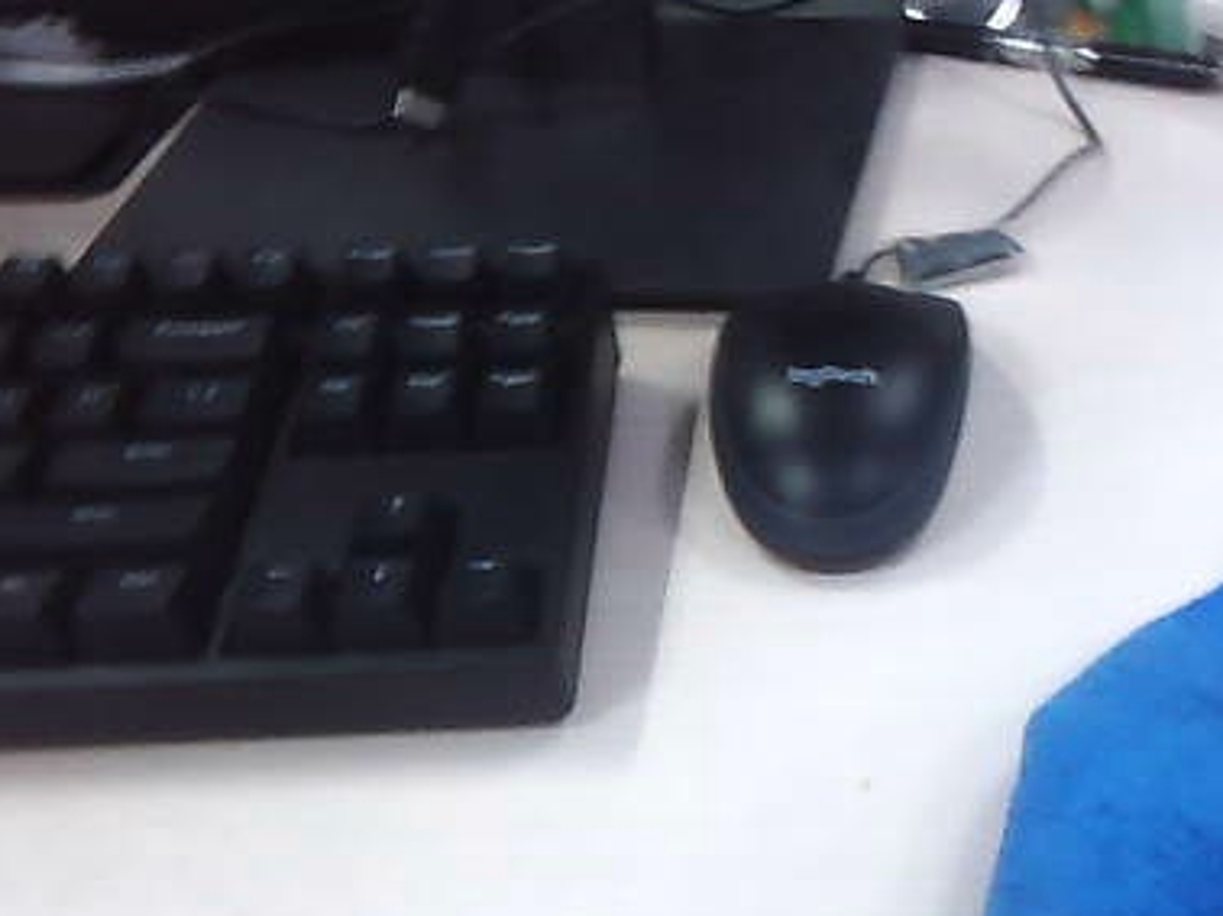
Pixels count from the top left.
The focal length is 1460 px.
I'm curious, is the black mouse narrower than 2.9 cm? (Y/N) -> N
Imagine someone sliding the keyboard @ (114, 496) over to the black mouse. Right or left, in the image? -> Right
